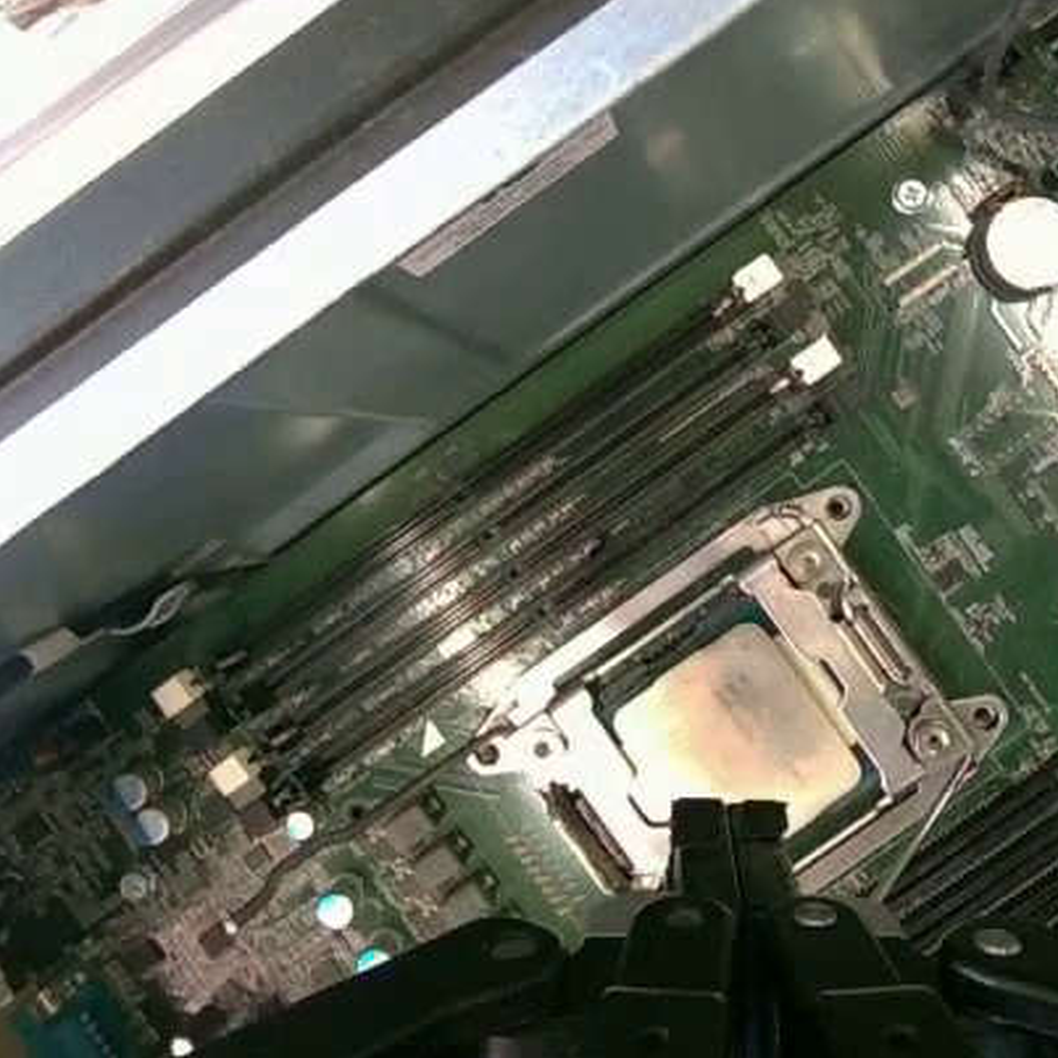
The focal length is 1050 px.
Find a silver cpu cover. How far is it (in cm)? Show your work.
Location: (754, 672)
Edge pixels: (577, 850), (894, 623)
Size in the image = sqrt((894 - 577)^2 + (850 - 623)^2) = 390 px
Real size ≈ 8.3 cm
Distance = focal length * real size / size in the image = 1050 * 8.3 / 390 = 22.3 cm
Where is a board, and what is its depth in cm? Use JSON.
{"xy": [1017, 440], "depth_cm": 22.7}
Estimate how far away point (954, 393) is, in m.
0.227
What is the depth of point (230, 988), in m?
0.230
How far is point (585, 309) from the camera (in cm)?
21.6
